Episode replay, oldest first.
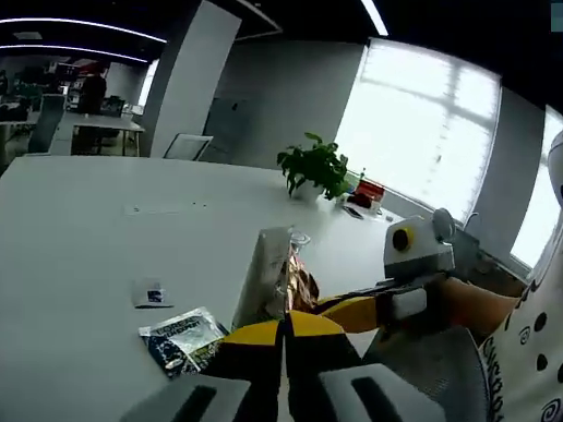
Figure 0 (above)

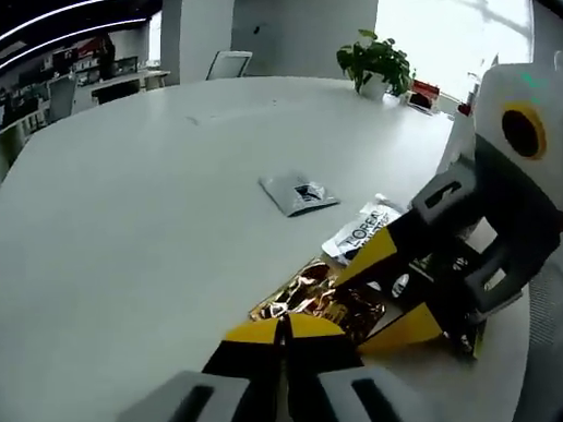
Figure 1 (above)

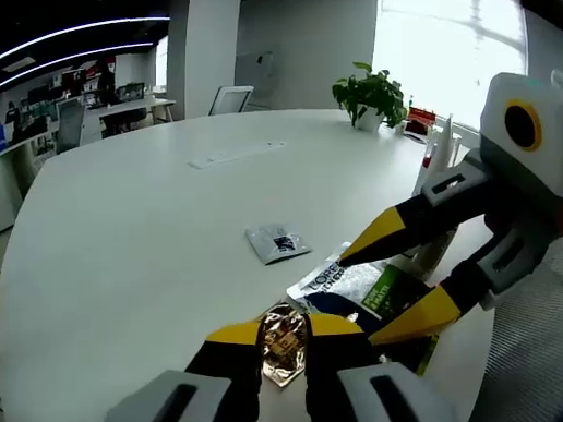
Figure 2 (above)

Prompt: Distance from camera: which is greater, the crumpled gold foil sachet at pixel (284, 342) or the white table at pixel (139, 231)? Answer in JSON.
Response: {"answer": "white table"}

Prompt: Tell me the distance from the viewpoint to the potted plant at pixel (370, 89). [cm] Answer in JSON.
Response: {"answer_cm": 88}

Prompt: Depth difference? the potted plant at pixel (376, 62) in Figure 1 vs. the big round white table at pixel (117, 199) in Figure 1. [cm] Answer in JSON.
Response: {"answer_cm": 58}

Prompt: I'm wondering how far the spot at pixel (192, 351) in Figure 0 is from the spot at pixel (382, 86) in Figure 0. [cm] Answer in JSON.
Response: {"answer_cm": 287}

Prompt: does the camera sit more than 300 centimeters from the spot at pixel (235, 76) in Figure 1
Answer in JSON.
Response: {"answer": false}

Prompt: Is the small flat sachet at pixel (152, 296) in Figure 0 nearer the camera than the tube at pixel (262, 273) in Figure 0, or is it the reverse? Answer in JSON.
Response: {"answer": "tube"}

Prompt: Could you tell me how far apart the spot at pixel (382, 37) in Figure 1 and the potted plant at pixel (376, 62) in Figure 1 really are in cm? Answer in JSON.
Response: {"answer_cm": 176}

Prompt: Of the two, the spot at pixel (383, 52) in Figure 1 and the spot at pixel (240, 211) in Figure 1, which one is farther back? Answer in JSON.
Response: {"answer": "spot at pixel (383, 52) in Figure 1"}

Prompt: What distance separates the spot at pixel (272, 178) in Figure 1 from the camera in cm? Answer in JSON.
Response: {"answer_cm": 25}

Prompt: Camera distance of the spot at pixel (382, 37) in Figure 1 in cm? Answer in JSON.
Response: {"answer_cm": 180}

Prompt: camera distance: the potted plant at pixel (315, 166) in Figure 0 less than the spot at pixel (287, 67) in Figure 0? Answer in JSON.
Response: {"answer": true}

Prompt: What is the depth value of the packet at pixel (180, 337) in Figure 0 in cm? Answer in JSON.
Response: {"answer_cm": 25}

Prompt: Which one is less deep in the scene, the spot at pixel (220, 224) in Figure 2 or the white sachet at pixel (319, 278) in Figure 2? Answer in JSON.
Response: {"answer": "white sachet at pixel (319, 278) in Figure 2"}

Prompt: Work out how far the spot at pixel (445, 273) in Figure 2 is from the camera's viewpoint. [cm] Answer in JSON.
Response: {"answer_cm": 24}

